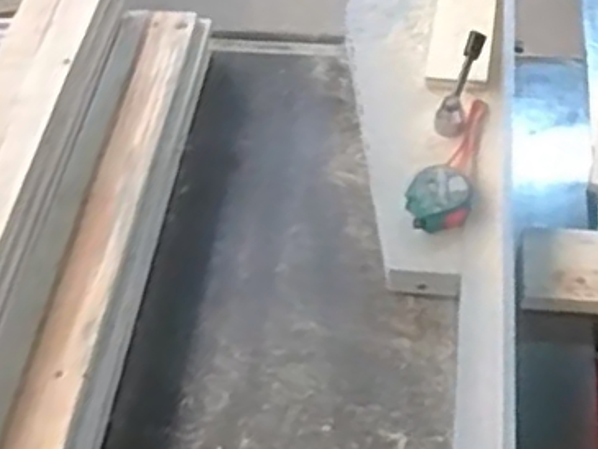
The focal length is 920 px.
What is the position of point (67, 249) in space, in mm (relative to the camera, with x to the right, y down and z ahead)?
(-208, 22, 843)

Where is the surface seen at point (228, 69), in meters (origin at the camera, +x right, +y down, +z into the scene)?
(-0.083, -0.182, 1.081)

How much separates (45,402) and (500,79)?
0.579 m

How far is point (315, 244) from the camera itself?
0.970 metres

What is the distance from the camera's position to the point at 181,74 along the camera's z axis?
0.998 metres

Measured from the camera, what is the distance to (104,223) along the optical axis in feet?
2.841

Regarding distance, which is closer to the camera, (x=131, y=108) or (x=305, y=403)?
(x=305, y=403)

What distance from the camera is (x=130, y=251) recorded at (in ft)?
2.810

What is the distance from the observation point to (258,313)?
2.993 feet

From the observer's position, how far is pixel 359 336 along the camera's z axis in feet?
2.967

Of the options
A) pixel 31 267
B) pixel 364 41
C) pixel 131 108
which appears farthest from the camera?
pixel 364 41

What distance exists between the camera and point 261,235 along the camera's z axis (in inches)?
38.21

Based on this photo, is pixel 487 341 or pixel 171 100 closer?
pixel 487 341

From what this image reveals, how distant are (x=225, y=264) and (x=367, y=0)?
0.387m

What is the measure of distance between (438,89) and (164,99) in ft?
0.990

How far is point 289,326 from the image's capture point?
90.7 centimetres

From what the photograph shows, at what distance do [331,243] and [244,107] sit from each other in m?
0.203

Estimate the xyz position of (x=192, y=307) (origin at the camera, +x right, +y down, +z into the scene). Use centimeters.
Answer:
(-10.3, 8.0, 90.6)

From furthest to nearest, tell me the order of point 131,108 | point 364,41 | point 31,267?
point 364,41
point 131,108
point 31,267

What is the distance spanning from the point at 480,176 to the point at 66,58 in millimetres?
433

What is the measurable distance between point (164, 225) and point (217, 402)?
204 millimetres

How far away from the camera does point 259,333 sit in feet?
2.944
